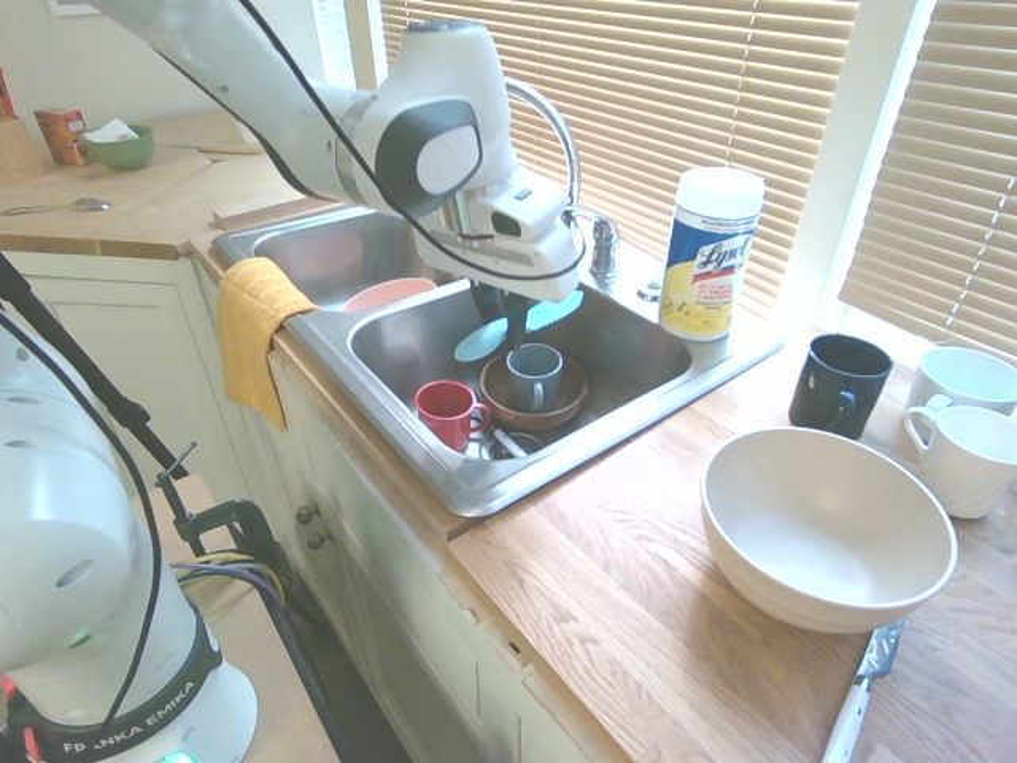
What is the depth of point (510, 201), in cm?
58.3
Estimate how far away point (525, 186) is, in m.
0.597
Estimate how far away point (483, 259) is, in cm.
65.4
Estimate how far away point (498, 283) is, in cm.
66.4
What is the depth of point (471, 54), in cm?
50.6
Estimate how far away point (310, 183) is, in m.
0.540
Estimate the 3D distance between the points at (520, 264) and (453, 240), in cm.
9.1
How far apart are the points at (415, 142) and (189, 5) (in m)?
0.169
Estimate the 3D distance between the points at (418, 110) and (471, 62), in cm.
7.2
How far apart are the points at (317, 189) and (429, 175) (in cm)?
11.8
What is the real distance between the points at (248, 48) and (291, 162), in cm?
9.3
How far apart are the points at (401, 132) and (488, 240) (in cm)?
17.2
